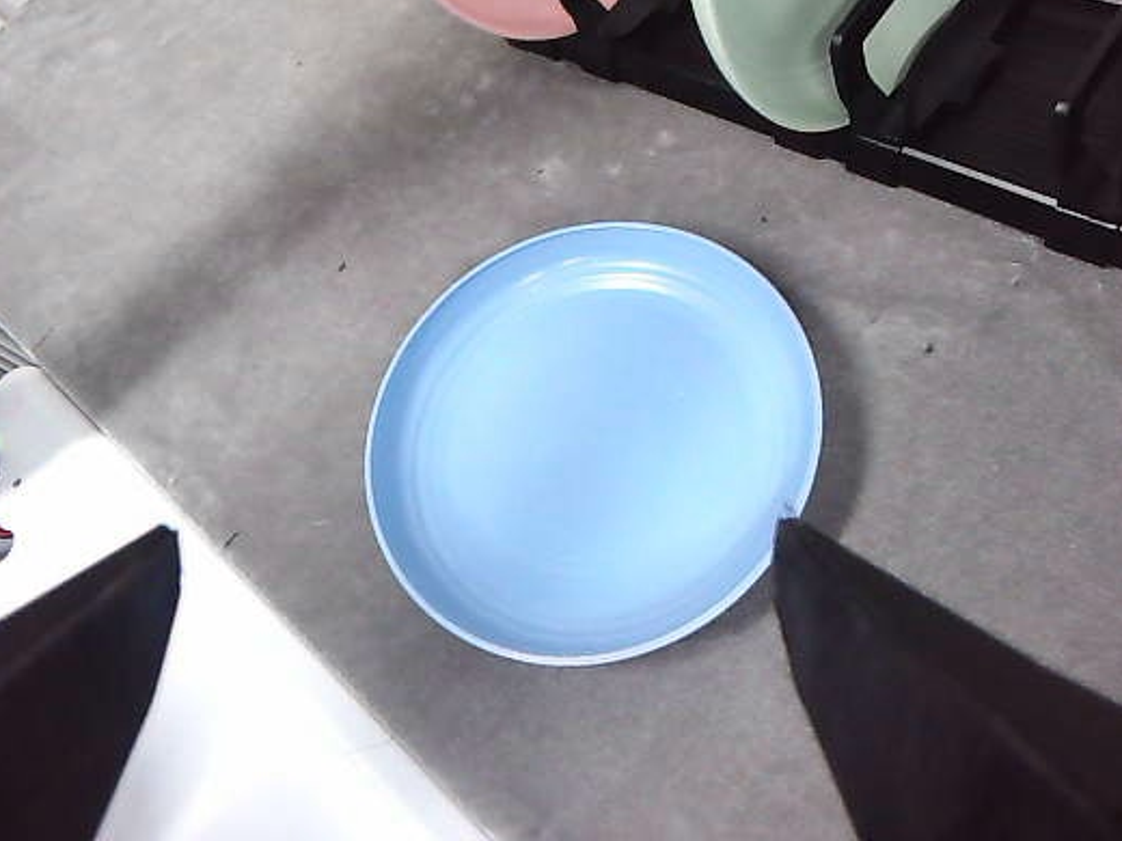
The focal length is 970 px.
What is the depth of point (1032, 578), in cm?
34.2
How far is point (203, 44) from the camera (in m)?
0.706
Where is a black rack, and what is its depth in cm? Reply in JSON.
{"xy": [1013, 119], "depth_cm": 41.9}
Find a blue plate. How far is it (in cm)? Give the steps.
Location: (596, 430)
Endpoints: (473, 641), (711, 244)
Size in pixels = √((711 - 473)² + (641 - 244)²) = 463 px
Physical size ≈ 19.6 cm
Distance from the camera = focal length · physical size / size in pixels = 970 · 19.6 / 463 = 41.1 cm
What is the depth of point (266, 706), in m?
0.436
